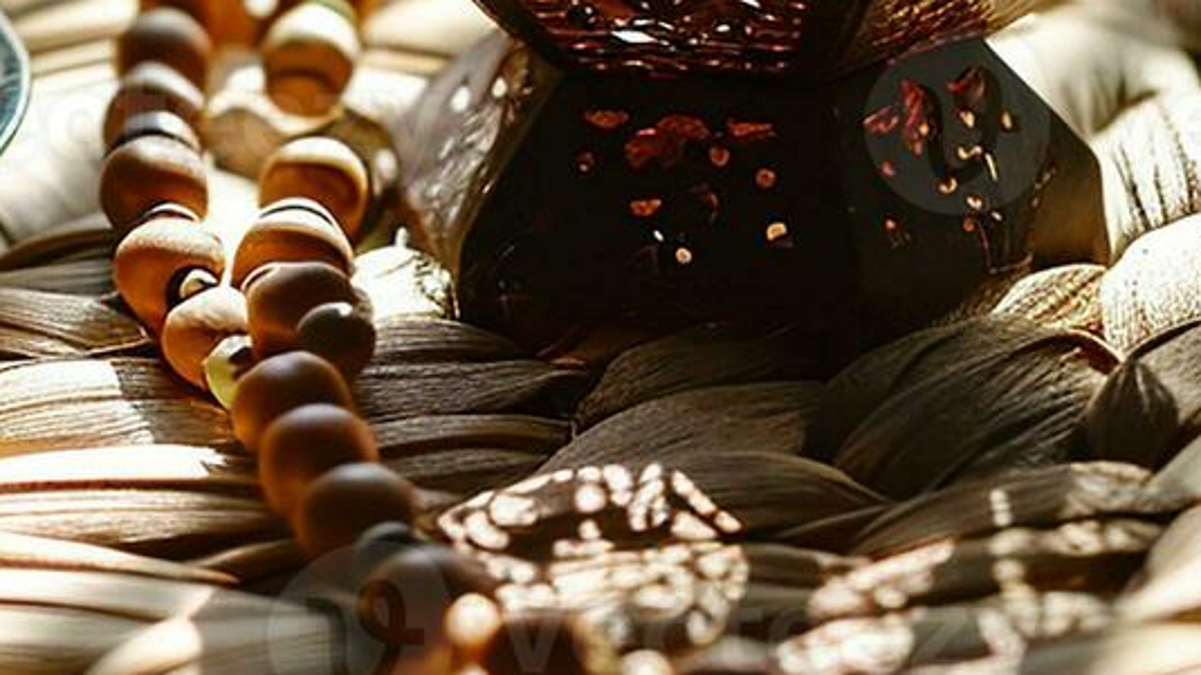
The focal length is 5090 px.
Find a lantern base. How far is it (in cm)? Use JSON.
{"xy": [746, 189], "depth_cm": 59.2}
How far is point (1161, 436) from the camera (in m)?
0.554
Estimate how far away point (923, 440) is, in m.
0.562
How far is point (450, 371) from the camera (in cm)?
58.7
